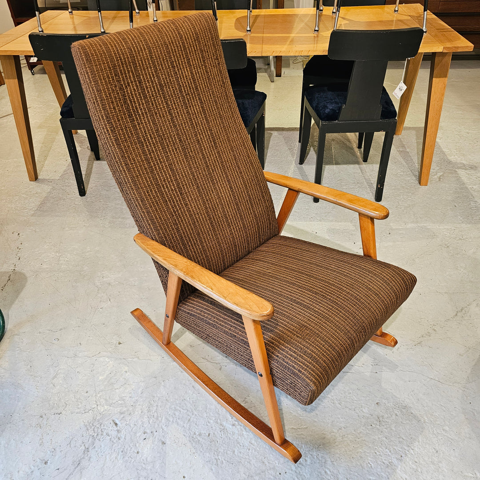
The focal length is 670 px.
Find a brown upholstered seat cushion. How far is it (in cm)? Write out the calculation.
Position in the image: (303, 310)
Edge pixels: (186, 328), (410, 291)
Size in pixels = sqrt((410 - 186)^2 + (328 - 291)^2) = 227 px
Real size: about 62.7 cm
Depth = focal length * real size / size in pixels = 670 * 62.7 / 227 = 185.1 cm
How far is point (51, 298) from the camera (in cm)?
242.3
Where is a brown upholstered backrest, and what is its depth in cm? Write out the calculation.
Position in the image: (178, 139)
Edge pixels: (130, 30), (231, 264)
Size in pixels = sqrt((231 - 130)^2 + (264 - 30)^2) = 255 px
Real size: about 72.0 cm
Depth = focal length * real size / size in pixels = 670 * 72.0 / 255 = 189.2 cm
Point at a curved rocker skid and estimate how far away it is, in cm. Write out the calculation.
Position in the image: (218, 391)
Edge pixels: (130, 312), (296, 462)
Size in pixels = sqrt((296 - 130)^2 + (462 - 312)^2) = 224 px
Real size: about 66.3 cm
Depth = focal length * real size / size in pixels = 670 * 66.3 / 224 = 198.3 cm
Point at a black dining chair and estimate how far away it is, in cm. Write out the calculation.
Position in the image: (358, 92)
Edge pixels: (320, 183), (384, 30)
Size in pixels = sqrt((384 - 320)^2 + (183 - 30)^2) = 166 px
Real size: about 66.4 cm
Depth = focal length * real size / size in pixels = 670 * 66.4 / 166 = 268.0 cm
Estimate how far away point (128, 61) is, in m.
1.746
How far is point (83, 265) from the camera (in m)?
2.580
